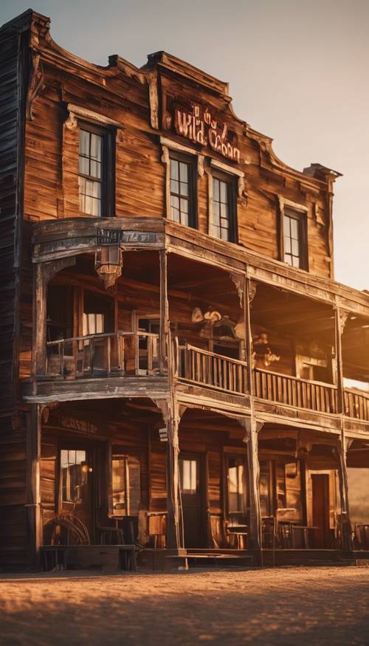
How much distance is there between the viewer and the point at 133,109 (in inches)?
1006

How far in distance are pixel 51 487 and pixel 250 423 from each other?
4563 mm

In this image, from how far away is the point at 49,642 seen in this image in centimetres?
934

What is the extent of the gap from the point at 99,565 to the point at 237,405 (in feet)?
17.3

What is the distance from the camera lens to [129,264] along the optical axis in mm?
23938

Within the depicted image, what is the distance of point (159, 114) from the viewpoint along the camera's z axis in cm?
2617

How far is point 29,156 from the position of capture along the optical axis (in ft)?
76.0

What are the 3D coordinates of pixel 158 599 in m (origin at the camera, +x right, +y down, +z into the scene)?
(-0.30, 3.21, 12.61)

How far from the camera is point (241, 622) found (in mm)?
10672

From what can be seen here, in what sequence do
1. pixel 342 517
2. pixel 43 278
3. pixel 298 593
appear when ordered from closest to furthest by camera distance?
pixel 298 593
pixel 43 278
pixel 342 517

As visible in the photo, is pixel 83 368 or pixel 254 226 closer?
pixel 83 368

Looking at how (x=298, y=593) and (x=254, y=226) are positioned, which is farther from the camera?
(x=254, y=226)

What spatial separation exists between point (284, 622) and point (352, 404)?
17084 mm

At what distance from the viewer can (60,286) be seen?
23.5 m

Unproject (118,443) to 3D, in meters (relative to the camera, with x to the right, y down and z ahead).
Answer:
(-1.49, 2.72, 24.53)

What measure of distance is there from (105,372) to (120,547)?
3.64 meters

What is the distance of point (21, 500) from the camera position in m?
22.0

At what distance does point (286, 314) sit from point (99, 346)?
699 cm

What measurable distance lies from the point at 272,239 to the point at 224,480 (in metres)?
6.60

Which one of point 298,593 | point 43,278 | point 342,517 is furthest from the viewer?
point 342,517

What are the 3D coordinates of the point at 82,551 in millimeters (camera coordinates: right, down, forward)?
(-1900, 4254, 20156)

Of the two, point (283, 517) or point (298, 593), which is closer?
point (298, 593)

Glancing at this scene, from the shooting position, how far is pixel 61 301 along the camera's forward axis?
77.1 ft
